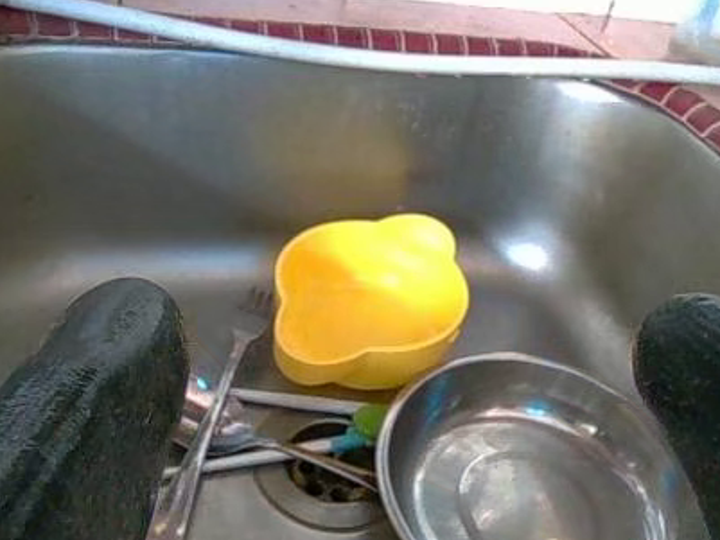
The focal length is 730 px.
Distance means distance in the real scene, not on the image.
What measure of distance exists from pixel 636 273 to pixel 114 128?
307 mm

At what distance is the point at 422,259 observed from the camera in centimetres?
42.2

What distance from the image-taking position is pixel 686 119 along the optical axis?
39.7 cm

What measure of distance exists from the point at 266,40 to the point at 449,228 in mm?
173

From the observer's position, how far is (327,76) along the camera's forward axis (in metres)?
0.391

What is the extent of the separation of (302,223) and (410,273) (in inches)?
3.04

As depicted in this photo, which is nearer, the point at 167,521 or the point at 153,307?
the point at 153,307

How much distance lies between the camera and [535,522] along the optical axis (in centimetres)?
35.0

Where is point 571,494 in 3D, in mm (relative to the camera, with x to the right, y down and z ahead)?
(108, 115, 366)

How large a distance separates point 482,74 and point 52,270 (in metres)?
0.261

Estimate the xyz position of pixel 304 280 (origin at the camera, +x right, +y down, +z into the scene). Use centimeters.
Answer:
(-3.2, 0.6, 40.6)

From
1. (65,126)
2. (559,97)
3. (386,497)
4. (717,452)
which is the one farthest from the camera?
(559,97)

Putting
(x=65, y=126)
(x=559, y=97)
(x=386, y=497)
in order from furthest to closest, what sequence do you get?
(x=559, y=97) → (x=65, y=126) → (x=386, y=497)

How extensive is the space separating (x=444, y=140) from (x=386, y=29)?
72mm

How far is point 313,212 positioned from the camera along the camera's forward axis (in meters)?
0.444

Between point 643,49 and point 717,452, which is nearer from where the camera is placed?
point 717,452

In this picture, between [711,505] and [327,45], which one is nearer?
[711,505]

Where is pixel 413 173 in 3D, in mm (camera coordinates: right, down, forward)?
(32, -59, 442)

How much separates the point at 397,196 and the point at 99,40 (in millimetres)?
190

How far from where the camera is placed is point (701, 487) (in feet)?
0.289

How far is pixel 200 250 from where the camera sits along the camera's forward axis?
0.432 metres

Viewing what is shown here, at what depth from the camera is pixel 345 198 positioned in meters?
0.442

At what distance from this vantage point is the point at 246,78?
1.254ft
